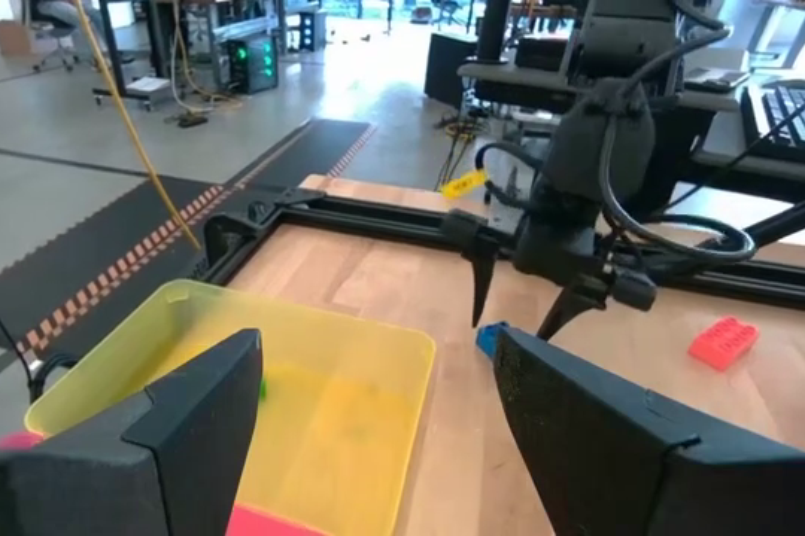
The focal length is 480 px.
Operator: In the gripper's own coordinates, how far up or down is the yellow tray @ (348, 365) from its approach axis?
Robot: 17.0 cm down.
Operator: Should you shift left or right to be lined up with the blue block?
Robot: Right.
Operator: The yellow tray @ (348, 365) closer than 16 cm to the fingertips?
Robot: No.
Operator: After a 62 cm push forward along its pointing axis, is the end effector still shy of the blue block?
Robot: No.
